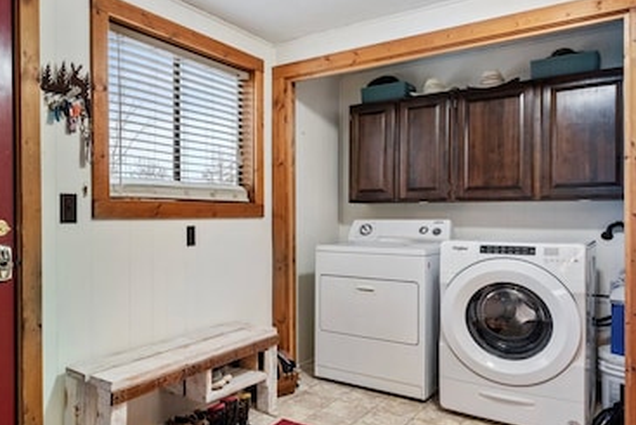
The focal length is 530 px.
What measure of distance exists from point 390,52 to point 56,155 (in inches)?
80.3

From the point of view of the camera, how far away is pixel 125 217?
2.41 metres

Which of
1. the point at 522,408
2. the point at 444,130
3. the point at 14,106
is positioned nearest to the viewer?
the point at 14,106

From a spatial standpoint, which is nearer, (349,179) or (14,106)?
(14,106)

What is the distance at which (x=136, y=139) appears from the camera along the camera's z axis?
2.58 meters

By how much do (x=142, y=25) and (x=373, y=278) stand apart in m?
1.98

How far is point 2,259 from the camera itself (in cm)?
187

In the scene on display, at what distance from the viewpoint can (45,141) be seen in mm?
2043

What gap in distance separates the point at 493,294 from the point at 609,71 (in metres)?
1.34

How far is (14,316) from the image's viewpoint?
1.93 meters

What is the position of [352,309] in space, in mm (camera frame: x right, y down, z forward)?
(198, 618, 3433)

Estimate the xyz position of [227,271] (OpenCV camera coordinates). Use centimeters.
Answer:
(-56, 36, 315)

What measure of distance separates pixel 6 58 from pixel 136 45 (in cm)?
79

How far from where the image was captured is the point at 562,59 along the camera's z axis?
3.30 m

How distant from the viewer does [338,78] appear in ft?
14.3

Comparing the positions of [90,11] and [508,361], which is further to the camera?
[508,361]

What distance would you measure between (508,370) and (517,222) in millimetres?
1136

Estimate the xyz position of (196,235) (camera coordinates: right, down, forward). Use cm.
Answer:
(-69, 13, 289)

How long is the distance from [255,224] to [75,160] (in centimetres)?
144

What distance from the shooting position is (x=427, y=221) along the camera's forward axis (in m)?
3.82

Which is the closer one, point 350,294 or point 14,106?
point 14,106

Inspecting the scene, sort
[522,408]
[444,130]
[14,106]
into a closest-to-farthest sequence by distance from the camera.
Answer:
[14,106], [522,408], [444,130]

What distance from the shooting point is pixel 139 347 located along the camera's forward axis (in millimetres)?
2468
